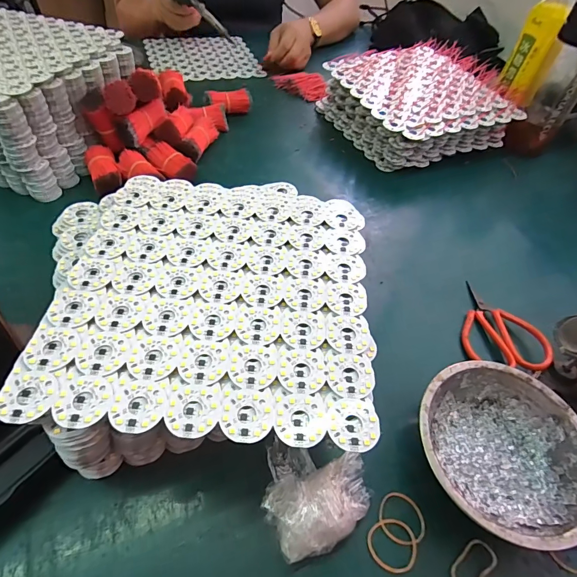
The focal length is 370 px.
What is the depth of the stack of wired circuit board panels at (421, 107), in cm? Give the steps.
Endpoints: (323, 117), (505, 89)
Real size: about 30.0 cm
Apparent size = sqrt((505 - 323)^2 + (117 - 89)^2) = 184 px
Distance = focal length * real size / apparent size = 370 * 30.0 / 184 = 60.3 cm
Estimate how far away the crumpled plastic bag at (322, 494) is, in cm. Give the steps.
Endpoints: (291, 448), (291, 564)
Real size: about 8.1 cm
Apparent size = 564 - 448 = 116 px
Distance = focal length * real size / apparent size = 370 * 8.1 / 116 = 25.8 cm
